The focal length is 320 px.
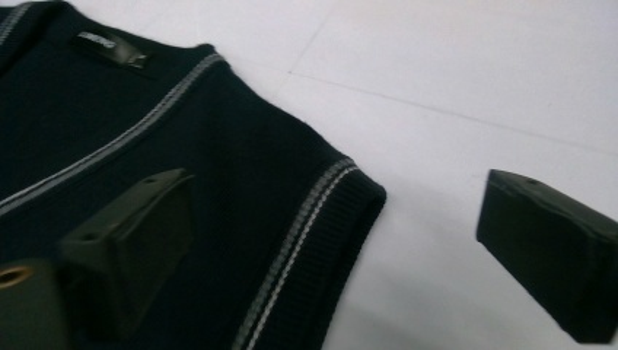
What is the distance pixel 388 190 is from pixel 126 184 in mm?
121

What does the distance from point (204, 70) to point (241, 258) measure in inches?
4.41

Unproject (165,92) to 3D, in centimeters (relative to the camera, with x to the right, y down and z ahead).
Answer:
(-7.9, -4.5, 17.3)

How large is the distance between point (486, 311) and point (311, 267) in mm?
67

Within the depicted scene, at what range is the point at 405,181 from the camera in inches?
5.79

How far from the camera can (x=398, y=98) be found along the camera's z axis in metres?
0.175

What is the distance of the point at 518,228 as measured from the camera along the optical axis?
0.082 meters

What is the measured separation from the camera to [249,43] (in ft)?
0.680

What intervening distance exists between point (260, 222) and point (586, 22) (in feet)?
0.782

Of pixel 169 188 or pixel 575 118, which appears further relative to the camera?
pixel 575 118

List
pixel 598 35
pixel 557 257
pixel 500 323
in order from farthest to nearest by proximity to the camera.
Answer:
pixel 598 35 → pixel 500 323 → pixel 557 257

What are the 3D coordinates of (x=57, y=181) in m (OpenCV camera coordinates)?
(-0.118, 0.003, 0.148)

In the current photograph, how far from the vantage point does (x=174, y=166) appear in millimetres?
149

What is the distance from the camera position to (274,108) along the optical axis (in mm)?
164

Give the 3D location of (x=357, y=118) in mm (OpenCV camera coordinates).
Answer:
(26, -30, 169)

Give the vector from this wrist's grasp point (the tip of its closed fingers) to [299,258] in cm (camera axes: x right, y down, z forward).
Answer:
(-1.2, 2.6, 0.9)

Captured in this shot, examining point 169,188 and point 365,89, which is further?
point 365,89

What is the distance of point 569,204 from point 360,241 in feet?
0.236

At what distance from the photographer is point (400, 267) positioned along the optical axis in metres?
0.126

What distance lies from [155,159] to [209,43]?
10.0cm

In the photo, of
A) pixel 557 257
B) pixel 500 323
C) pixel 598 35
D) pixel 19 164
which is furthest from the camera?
pixel 598 35

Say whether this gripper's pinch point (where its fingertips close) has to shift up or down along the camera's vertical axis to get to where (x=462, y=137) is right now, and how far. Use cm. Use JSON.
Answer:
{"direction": "up", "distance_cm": 2.5}

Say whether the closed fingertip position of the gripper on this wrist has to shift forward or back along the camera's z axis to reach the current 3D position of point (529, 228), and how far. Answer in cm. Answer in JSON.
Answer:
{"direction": "back", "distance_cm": 3.4}

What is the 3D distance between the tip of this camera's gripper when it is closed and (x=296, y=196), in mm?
26

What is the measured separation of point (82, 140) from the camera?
16.0 cm

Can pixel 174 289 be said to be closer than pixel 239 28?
Yes

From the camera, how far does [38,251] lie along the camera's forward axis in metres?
0.131
